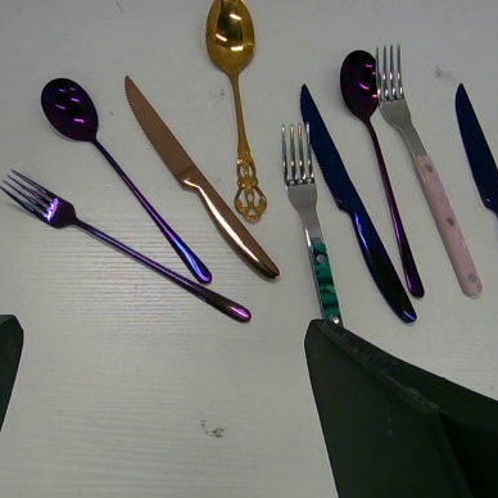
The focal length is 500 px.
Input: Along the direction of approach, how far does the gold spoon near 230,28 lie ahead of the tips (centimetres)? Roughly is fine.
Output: About 34 centimetres, forward only.
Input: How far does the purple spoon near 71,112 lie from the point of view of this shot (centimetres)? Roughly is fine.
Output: It's about 40 centimetres away.
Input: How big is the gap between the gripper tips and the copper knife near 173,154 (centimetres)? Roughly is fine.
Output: 28 centimetres away.
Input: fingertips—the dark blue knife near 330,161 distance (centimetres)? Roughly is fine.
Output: My estimate: 30 centimetres.
